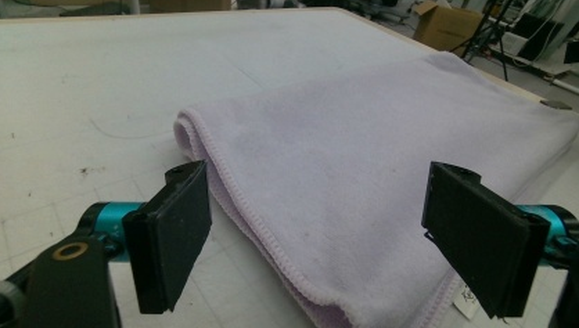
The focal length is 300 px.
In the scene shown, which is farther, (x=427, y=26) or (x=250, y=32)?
(x=427, y=26)

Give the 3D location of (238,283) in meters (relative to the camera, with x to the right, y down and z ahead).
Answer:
(-0.024, 0.056, 0.141)

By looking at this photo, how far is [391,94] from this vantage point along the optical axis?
0.287m

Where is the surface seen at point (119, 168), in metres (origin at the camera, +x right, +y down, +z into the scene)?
(-0.102, 0.003, 0.180)

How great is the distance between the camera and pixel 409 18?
3.317 meters

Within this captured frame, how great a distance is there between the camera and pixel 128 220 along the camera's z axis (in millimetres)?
59

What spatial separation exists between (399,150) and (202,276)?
0.543 feet

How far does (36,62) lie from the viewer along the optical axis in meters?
0.251

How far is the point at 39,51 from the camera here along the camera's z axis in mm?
266

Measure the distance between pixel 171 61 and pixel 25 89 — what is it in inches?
4.64

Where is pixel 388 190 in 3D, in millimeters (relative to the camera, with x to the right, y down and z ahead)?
(63, 17, 192)

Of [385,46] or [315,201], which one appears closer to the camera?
[315,201]

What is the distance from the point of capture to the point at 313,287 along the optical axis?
4.48 inches

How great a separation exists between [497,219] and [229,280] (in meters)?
0.112

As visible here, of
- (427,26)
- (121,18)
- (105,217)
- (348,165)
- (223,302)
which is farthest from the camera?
(427,26)

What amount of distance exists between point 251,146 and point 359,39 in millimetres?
353

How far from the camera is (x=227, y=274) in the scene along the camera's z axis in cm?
14.3

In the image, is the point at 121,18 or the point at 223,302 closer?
the point at 223,302

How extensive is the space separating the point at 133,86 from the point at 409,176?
229mm

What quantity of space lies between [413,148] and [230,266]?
0.547ft

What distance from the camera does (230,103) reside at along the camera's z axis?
0.207 metres

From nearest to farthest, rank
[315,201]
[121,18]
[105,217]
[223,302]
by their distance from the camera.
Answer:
1. [105,217]
2. [223,302]
3. [315,201]
4. [121,18]

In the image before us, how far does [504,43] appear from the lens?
2679 mm
